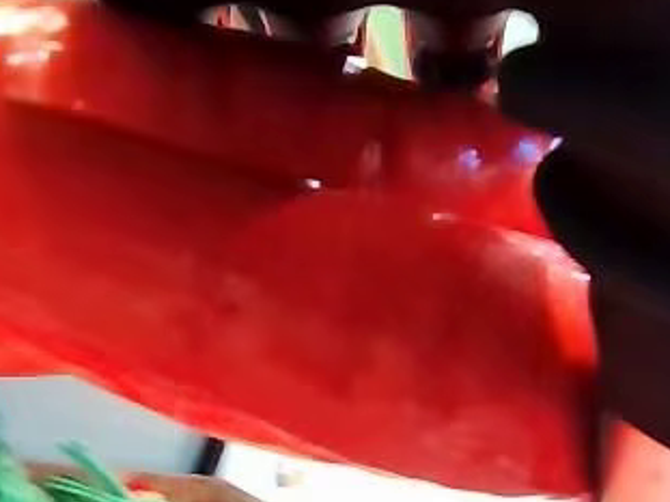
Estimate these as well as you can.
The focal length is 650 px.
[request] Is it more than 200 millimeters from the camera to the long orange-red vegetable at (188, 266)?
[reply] no
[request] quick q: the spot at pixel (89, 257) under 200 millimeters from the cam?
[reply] yes
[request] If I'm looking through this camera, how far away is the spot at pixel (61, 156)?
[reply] roughly 110 millimeters
